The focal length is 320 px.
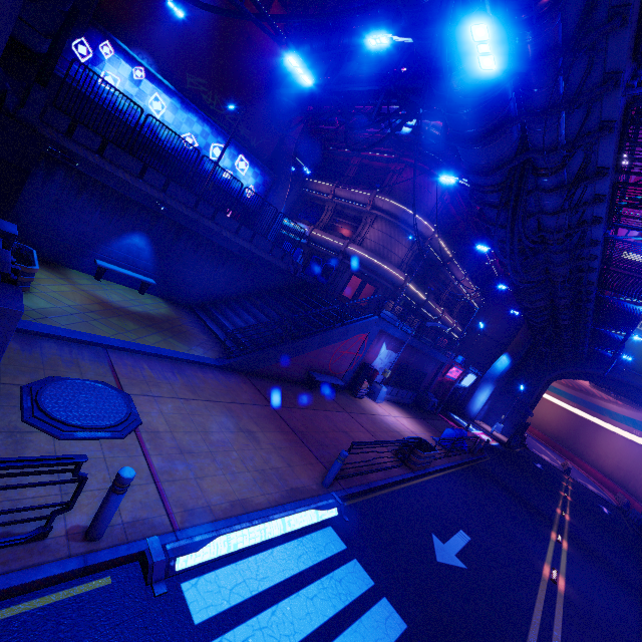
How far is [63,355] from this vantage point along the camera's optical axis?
7812 millimetres

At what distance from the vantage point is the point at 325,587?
19.4 feet

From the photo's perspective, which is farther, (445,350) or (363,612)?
(445,350)

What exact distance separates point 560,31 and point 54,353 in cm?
1341

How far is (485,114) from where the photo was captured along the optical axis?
8.47m

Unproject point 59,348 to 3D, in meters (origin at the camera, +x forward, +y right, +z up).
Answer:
(7.99, -6.50, -0.69)

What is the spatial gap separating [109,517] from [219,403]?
526cm

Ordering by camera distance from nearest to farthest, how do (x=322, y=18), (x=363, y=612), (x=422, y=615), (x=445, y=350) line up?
1. (x=363, y=612)
2. (x=422, y=615)
3. (x=322, y=18)
4. (x=445, y=350)

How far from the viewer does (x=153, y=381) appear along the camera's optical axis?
886cm

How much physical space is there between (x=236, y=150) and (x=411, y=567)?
2343 cm

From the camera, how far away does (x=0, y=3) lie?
310 centimetres

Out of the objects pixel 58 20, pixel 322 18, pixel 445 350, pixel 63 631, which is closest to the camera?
pixel 63 631

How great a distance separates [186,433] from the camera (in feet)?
24.7

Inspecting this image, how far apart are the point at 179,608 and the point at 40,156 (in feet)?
46.7

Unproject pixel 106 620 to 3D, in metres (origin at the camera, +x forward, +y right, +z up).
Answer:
(3.87, -2.58, -3.61)

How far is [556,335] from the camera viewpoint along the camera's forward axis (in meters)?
27.3

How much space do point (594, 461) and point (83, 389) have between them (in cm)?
6732

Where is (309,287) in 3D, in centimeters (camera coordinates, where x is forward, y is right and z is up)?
(2141, -77, 224)

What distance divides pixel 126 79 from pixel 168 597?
71.3ft

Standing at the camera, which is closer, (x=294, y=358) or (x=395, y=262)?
(x=294, y=358)

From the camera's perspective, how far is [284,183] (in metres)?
24.4

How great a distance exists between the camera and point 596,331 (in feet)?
85.3

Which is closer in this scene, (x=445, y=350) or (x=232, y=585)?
(x=232, y=585)
